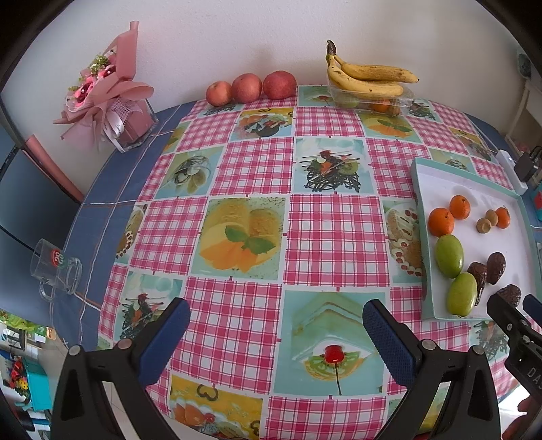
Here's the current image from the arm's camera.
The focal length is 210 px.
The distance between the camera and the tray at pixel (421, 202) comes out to 8.5 inches.
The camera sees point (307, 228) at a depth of 10.1 inches.
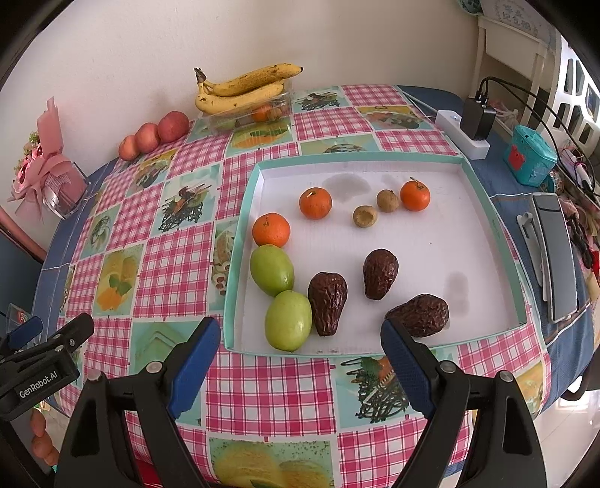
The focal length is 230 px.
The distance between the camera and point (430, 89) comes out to 16.1 inches.
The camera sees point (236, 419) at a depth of 6.7 inches.
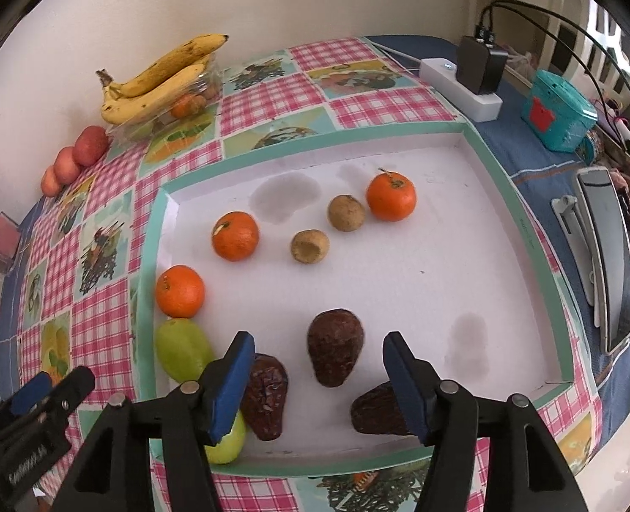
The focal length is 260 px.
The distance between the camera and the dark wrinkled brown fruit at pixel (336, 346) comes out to 5.1 inches.
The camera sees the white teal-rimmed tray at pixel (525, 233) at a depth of 5.8 inches.
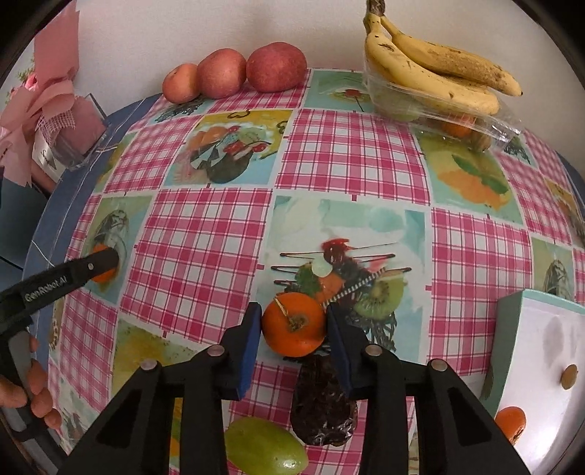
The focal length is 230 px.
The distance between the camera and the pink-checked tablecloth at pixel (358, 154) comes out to 6.9 inches.
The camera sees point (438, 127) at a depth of 7.2 inches.
